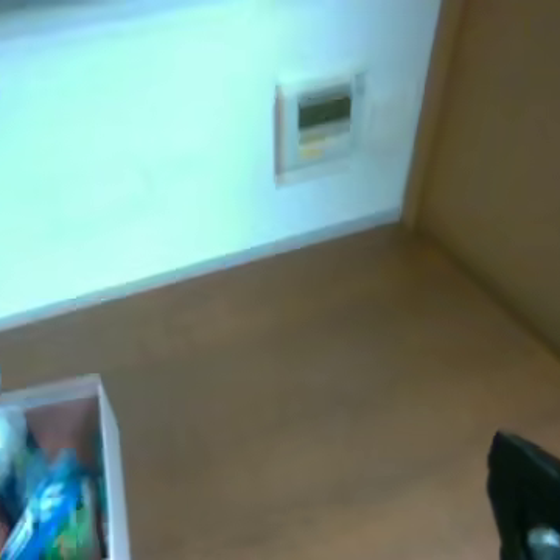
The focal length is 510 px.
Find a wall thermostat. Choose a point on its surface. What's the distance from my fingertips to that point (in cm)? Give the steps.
Where the fingertips would meet: at (219, 463), depth ≈ 9.5 cm
Wall thermostat: at (321, 101), depth ≈ 68.2 cm
Forward = object depth − fingertip depth = 68.2 − 9.5 = 58.7 cm
Right of the fingertips ≈ 13.6 cm
Down from the fingertips ≈ -27.3 cm
Distance = √(forward² + right² + down²) = √(58.7² + 13.6² + (-27.3)²) = 66.2 cm
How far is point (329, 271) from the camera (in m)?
0.762
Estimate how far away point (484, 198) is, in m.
0.694
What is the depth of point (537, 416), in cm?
55.8
